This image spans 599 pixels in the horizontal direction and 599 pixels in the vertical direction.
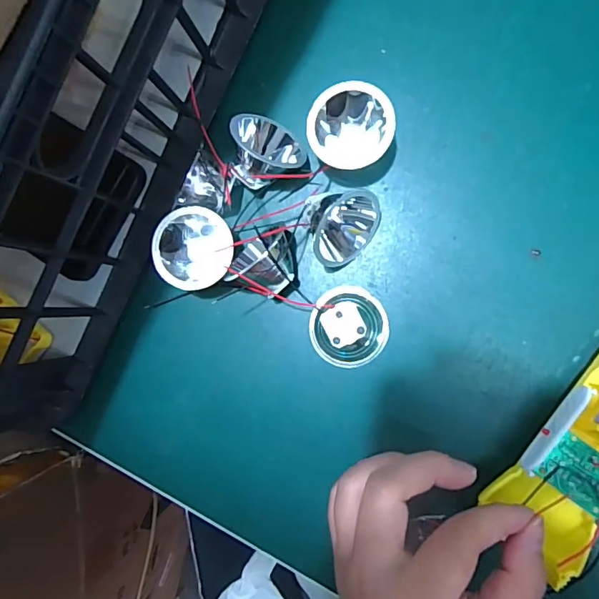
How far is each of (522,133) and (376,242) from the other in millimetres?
99

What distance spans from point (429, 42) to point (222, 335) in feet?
0.679

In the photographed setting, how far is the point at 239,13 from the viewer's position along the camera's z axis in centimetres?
27.3

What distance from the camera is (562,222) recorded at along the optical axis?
0.256 metres

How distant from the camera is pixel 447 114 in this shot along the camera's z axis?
266 millimetres

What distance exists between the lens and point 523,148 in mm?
259

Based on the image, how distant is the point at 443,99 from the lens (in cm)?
26.7

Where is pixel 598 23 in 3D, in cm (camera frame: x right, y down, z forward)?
(16.1, -14.9, 25.5)

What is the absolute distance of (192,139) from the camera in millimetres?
278

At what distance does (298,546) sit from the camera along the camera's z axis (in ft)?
0.882

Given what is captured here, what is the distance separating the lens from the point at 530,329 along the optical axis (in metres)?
0.256

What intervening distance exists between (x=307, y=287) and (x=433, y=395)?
0.094 m

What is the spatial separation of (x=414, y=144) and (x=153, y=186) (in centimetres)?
15.6

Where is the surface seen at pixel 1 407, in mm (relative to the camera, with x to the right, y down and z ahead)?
(-153, 56, 243)

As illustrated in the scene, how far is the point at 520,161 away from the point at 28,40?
9.25 inches

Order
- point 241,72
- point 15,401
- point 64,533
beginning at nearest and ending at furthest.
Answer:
point 15,401
point 241,72
point 64,533

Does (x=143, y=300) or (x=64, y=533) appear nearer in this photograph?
(x=143, y=300)

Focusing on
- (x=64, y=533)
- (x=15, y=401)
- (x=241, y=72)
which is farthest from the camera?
(x=64, y=533)

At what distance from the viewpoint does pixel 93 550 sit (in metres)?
0.533

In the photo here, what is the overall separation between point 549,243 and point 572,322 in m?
0.044

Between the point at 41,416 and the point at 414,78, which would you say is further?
the point at 41,416

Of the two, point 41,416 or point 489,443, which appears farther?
point 41,416

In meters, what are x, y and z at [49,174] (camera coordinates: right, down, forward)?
(-0.104, -0.052, 0.197)
